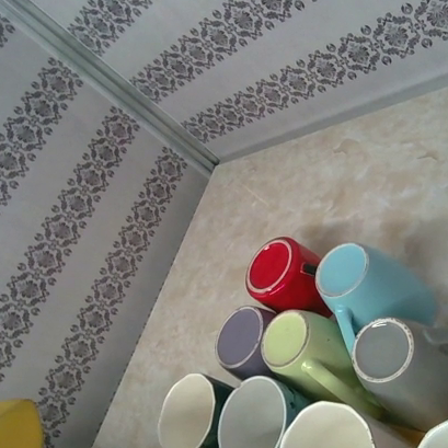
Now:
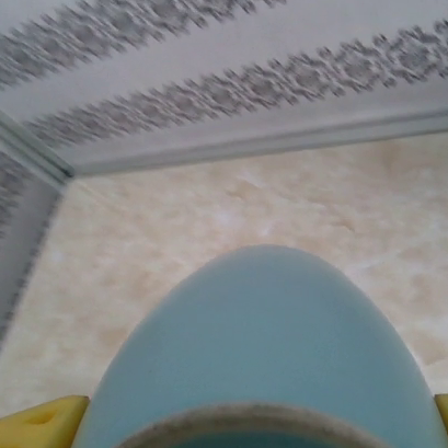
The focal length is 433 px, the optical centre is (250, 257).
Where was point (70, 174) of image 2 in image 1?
[216, 163]
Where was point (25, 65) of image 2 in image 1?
[182, 72]
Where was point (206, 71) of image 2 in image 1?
[312, 49]
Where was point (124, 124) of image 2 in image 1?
[253, 110]
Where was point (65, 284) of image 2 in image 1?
[206, 241]
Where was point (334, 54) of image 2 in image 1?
[415, 7]
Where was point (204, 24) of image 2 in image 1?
[302, 6]
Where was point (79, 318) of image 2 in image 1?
[214, 263]
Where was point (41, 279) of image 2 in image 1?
[190, 241]
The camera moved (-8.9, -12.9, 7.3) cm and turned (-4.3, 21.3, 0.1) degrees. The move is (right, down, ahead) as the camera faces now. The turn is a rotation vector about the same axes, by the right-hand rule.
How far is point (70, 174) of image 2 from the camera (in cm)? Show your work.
Same point in image 1: (216, 163)
Lens distortion: small
With the camera's turn undone = (216, 163) rotated by (4.3, -21.3, -0.1) degrees = (38, 116)
Disparity in y = 116 − 174 = -58 px
Pixels from centre = 116 − 257 = -141 px
Depth = (focal length × move down − pixels from centre × move ahead) ÷ disparity = (433 × (-12.9) − (-141) × 7.3) ÷ (-58) = (-5585.7 − (-1029.3)) ÷ (-58) = -4556.4 ÷ (-58) = 78.6 cm
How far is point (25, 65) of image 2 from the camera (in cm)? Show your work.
Same point in image 1: (182, 72)
Lens distortion: small
With the camera's turn undone = (182, 72) rotated by (4.3, -21.3, -0.1) degrees = (-10, 1)
Disparity in y = 1 − 65 = -64 px
Pixels from centre = 1 − 257 = -256 px
Depth = (focal length × move down − pixels from centre × move ahead) ÷ disparity = (433 × (-12.9) − (-256) × 7.3) ÷ (-64) = (-5585.7 − (-1868.8)) ÷ (-64) = -3716.9 ÷ (-64) = 58.1 cm
